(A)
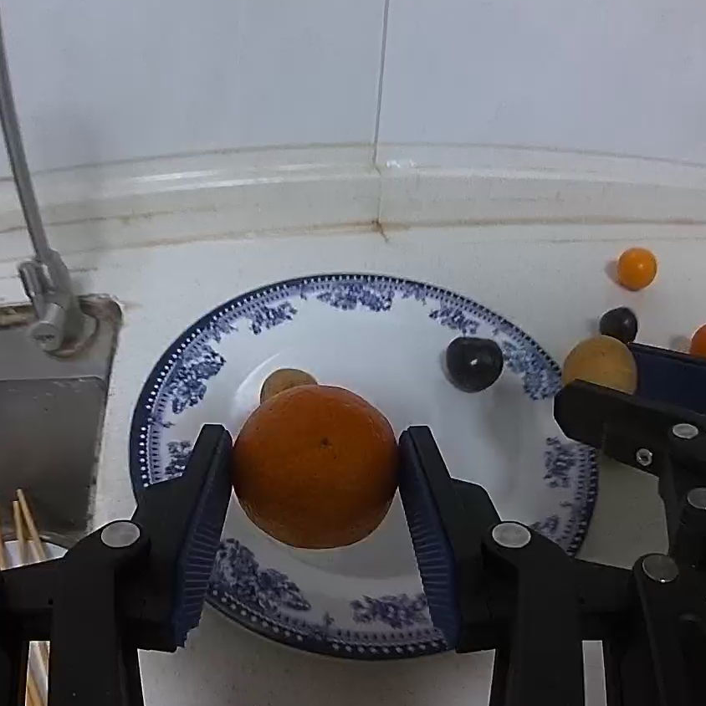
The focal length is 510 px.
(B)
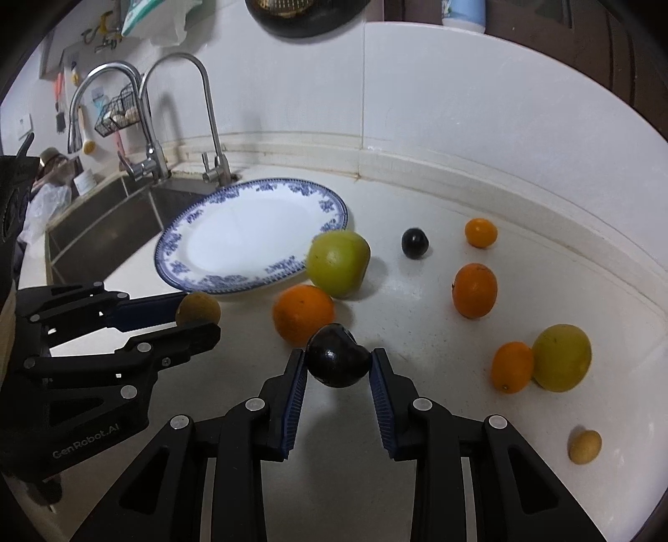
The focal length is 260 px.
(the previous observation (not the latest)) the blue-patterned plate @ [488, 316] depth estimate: 29 cm
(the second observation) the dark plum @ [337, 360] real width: 3 cm
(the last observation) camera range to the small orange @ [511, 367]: 13 cm
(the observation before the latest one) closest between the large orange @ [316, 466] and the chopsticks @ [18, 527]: The large orange
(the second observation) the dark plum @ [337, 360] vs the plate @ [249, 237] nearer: The dark plum
